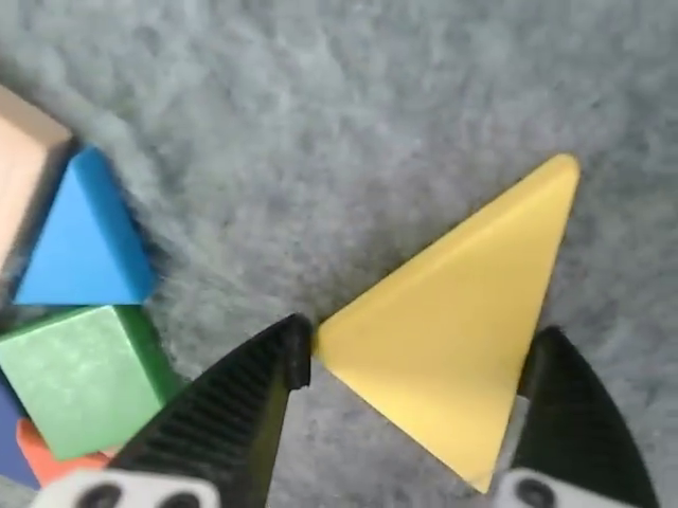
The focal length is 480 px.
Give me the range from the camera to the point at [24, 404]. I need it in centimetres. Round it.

about 13 centimetres

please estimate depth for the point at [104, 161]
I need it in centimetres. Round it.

about 10 centimetres

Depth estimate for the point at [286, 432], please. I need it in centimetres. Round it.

about 14 centimetres

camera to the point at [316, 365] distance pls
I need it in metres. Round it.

about 0.13 metres

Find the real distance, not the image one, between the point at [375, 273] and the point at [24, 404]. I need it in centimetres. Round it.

about 10 centimetres

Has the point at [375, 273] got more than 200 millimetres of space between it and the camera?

nope

